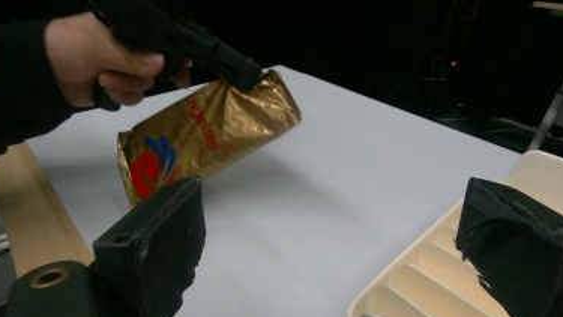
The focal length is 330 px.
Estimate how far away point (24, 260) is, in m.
0.299
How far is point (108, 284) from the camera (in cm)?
6.3
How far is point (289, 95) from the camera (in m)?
0.287
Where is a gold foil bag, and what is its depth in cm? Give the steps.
Pixel: (224, 120)
Edge pixels: (122, 178), (286, 86)
Size in the image = √((286 − 122)² + (178 − 86)²) = 188 px
Real size ≈ 18.0 cm
Depth = focal length × real size ÷ size in the image = 330 × 18.0 ÷ 188 = 31.6 cm
